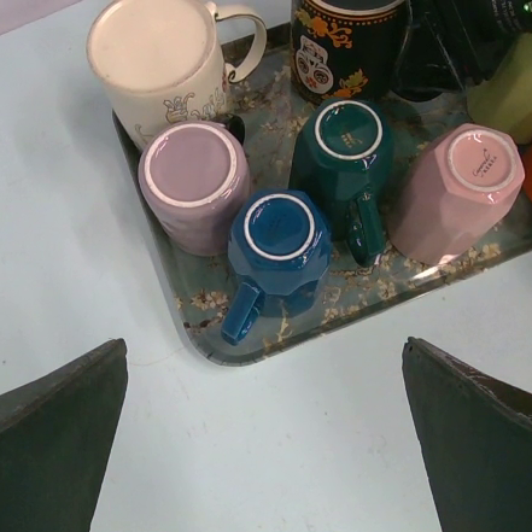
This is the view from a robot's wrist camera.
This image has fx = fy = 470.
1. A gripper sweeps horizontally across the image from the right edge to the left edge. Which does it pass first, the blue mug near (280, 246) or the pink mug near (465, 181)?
the pink mug
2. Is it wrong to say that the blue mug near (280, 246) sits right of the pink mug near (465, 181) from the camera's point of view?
yes
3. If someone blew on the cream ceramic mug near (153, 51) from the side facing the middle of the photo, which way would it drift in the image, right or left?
left
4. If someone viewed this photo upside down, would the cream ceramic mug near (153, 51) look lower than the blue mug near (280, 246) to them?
yes
